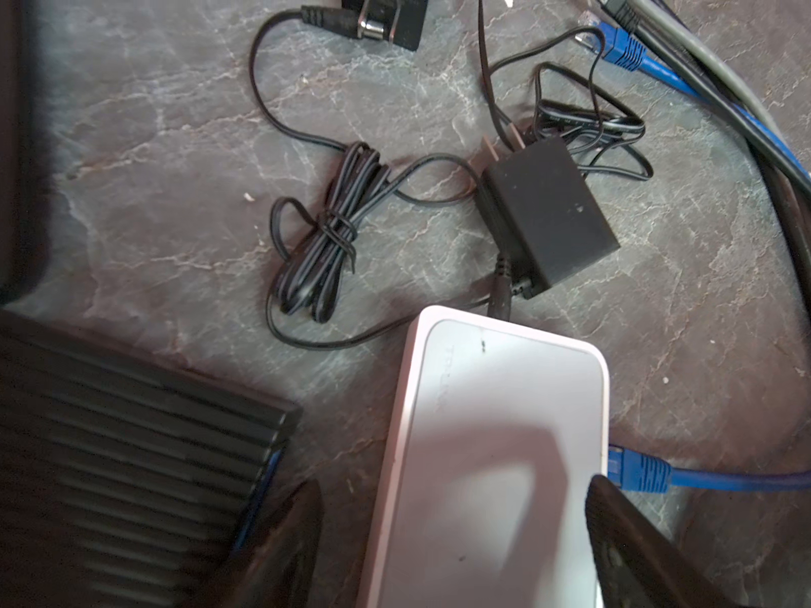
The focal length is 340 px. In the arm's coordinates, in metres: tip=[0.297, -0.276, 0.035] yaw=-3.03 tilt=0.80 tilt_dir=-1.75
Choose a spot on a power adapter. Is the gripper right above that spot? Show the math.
Power adapter: pixel (540, 212)
Where the gripper would land: (448, 498)
Offset right in the picture: about 0.034 m
Offset up in the picture: about 0.087 m
Picture right, in the arm's axes = (cos(yaw), sin(yaw)) = (cos(-3.03), sin(-3.03)) = (-0.994, -0.111)
Picture up, in the arm's axes = (-sin(yaw), cos(yaw)) = (0.111, -0.994)
Move = offset right * picture right + offset up * picture up = 0.034 * (-0.994, -0.111) + 0.087 * (0.111, -0.994) = (-0.024, -0.090) m
New position = tip + move = (0.297, -0.276) + (-0.024, -0.090) = (0.273, -0.366) m
Distance to move = sqrt((-0.024)^2 + (-0.090)^2) = 0.093 m
Lined up (within 0.02 m)? 0.093 >= 0.02, so no
